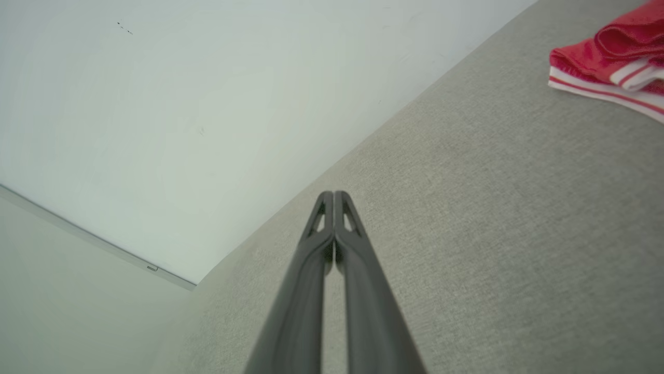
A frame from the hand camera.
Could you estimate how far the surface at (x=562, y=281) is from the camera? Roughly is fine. 14 centimeters
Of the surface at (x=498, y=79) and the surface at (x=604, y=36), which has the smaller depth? the surface at (x=604, y=36)
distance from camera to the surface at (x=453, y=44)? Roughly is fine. 54 centimeters
